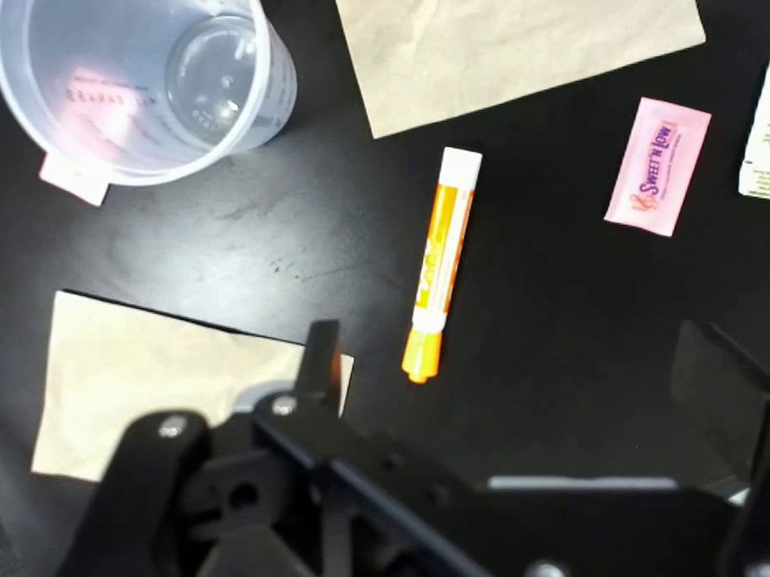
(1) What is the maximum extent of the pink packet (mm)? No need to be exact. Just the number.
Solution: 61
(2) I need the width of the pink packet. Give it in mm. No need to be exact. Just the number.
Solution: 35
